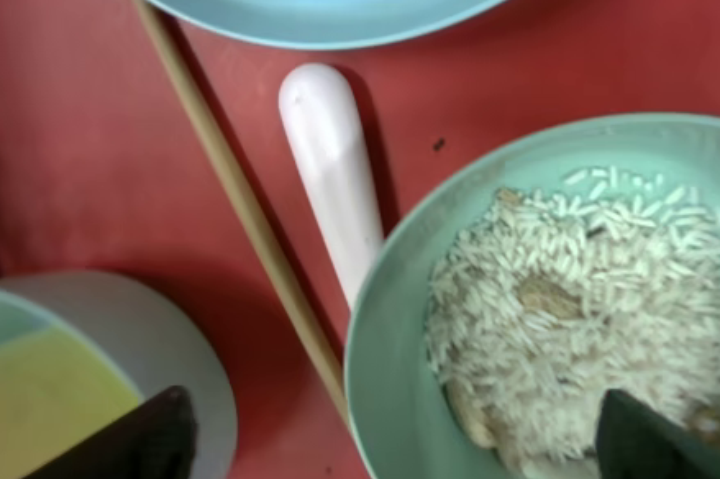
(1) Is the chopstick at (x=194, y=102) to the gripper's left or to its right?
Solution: Left
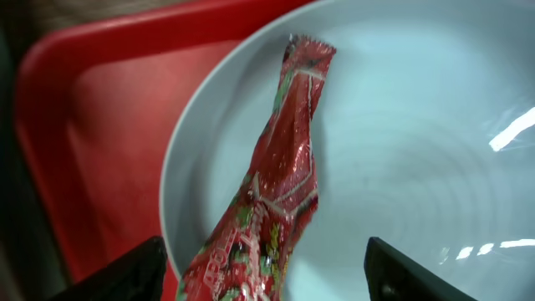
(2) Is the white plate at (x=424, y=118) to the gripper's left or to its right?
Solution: Right
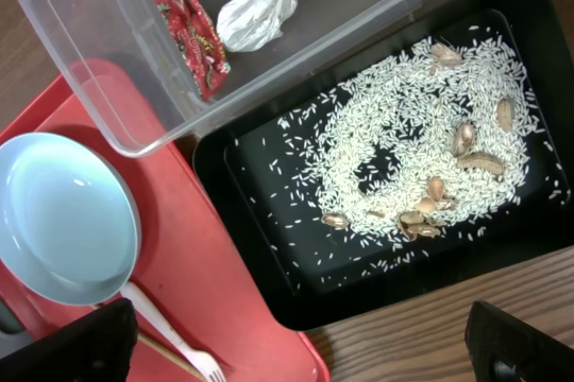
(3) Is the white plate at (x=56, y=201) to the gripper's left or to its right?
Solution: Left
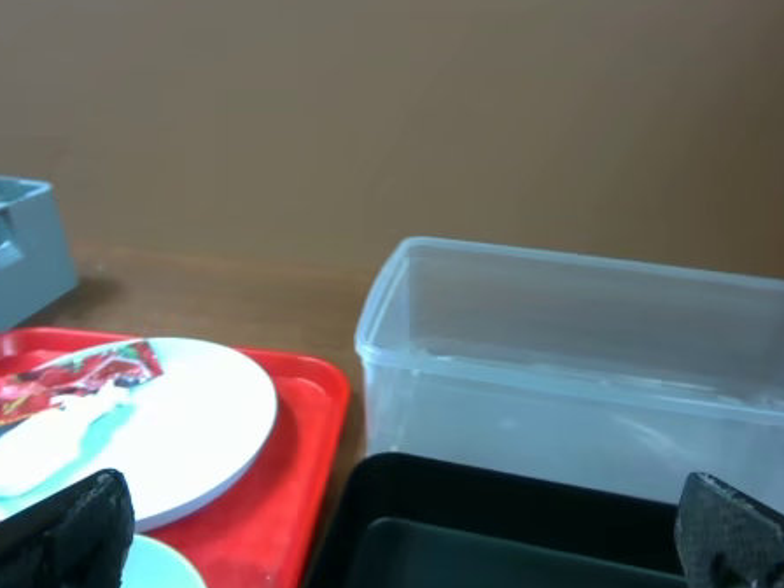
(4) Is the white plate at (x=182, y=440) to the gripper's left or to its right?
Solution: Left
